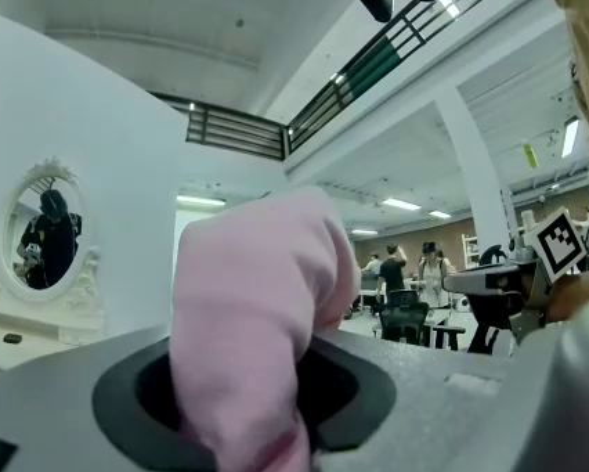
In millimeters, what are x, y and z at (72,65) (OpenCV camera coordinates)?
(-1403, -1126, 607)

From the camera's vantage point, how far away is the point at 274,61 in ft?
13.149

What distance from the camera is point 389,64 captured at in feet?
6.682

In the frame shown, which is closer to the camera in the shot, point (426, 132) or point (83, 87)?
point (83, 87)

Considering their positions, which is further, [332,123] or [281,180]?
[281,180]

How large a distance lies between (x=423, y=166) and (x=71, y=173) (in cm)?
431.2

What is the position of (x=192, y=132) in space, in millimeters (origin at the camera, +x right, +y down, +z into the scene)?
(-1502, -1590, 2683)

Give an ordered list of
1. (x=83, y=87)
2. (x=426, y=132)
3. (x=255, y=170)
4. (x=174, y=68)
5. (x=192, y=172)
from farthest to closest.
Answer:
(x=174, y=68) > (x=255, y=170) > (x=192, y=172) > (x=426, y=132) > (x=83, y=87)

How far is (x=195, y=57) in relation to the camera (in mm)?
3740

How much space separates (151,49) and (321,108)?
4538 mm

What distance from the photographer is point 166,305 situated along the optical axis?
3.072 ft

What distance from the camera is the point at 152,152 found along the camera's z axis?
0.955m

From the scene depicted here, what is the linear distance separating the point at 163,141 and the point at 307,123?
111.38 inches

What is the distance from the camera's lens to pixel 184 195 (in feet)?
10.124

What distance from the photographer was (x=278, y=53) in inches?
150.41

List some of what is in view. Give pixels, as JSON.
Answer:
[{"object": "pink garment", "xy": [252, 327]}]

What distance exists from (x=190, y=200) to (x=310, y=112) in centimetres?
252.1

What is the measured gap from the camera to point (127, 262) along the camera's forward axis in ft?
2.727
